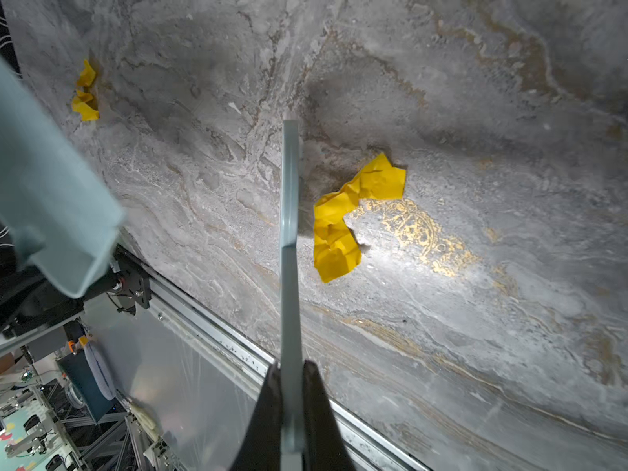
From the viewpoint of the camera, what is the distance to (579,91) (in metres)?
0.129

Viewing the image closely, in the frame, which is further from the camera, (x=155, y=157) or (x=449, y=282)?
(x=155, y=157)

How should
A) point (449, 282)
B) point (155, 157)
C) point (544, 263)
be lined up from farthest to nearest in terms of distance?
point (155, 157) → point (449, 282) → point (544, 263)

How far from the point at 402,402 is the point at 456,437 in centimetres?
4.1

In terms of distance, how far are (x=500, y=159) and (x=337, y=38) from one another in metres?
0.117

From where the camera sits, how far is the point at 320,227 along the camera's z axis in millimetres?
212

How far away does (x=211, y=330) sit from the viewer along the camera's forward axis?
1.170 ft

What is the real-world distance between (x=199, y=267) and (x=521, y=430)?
0.325 metres

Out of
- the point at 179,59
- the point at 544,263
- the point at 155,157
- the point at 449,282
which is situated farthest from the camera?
the point at 155,157

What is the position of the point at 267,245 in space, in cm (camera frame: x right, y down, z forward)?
(-4.7, 0.9, 25.5)

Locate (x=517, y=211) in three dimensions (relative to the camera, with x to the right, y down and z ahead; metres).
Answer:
(0.110, -0.012, 0.154)

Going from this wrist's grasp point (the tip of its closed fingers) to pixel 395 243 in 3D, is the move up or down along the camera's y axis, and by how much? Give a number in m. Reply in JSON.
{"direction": "up", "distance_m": 0.043}

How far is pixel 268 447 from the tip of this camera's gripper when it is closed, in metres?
0.034

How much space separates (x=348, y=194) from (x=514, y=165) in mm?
93

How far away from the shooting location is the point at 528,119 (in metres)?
0.140

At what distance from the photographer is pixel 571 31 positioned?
0.124m

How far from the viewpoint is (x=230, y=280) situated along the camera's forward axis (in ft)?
0.987

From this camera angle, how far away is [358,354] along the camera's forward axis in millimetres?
242

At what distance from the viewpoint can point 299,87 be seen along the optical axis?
0.619 ft

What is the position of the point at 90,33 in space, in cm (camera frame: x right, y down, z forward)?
(-26.8, -22.7, 28.7)

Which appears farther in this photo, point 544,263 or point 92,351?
point 92,351

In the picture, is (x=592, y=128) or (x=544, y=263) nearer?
(x=592, y=128)

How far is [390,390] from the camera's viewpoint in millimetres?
237

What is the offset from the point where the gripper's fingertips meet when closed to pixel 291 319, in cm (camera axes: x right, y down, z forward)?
(0.1, -1.8, 0.6)

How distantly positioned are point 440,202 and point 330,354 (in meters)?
0.167

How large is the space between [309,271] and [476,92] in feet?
0.541

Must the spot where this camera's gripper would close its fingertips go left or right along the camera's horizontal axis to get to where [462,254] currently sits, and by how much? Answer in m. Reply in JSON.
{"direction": "right", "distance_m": 0.102}
